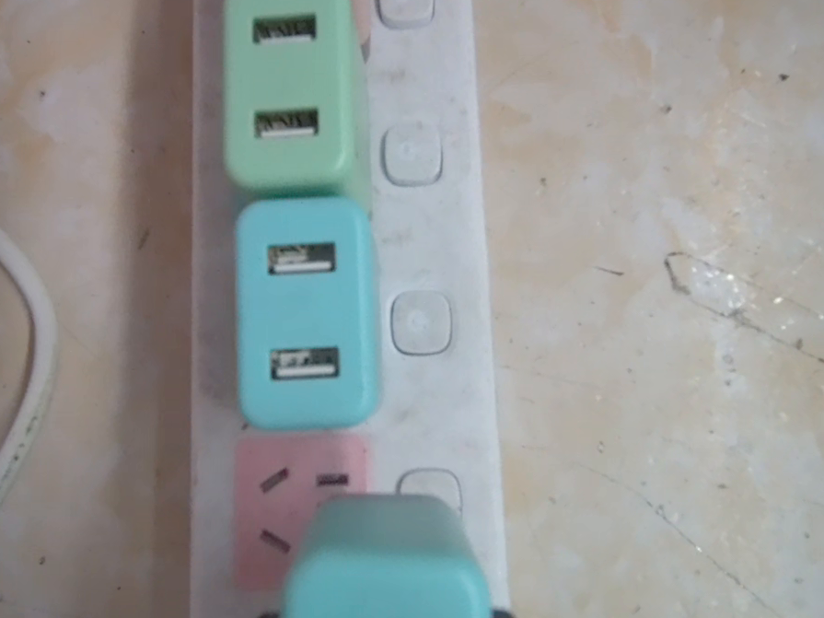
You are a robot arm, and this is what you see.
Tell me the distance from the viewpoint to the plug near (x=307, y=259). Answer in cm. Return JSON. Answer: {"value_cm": 11.8}
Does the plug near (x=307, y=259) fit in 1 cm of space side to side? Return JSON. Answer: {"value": false}
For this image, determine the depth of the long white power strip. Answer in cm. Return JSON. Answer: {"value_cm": 15.5}
